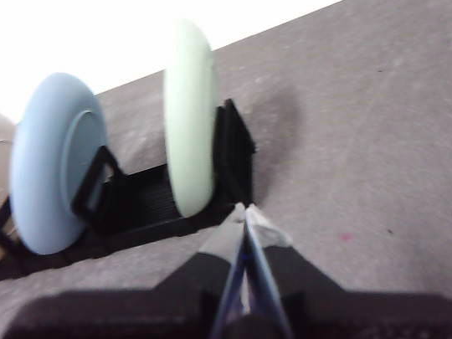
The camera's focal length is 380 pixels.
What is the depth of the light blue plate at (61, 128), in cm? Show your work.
Actual size ≈ 17.7 cm
Edges: (31, 250), (76, 78)
Apparent size = √((76 − 31)² + (250 − 78)²) = 178 px
Depth = focal length × actual size / apparent size = 380 × 17.7 / 178 = 37.8 cm
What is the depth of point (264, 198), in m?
0.401
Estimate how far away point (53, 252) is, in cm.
38.8
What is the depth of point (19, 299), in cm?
42.8
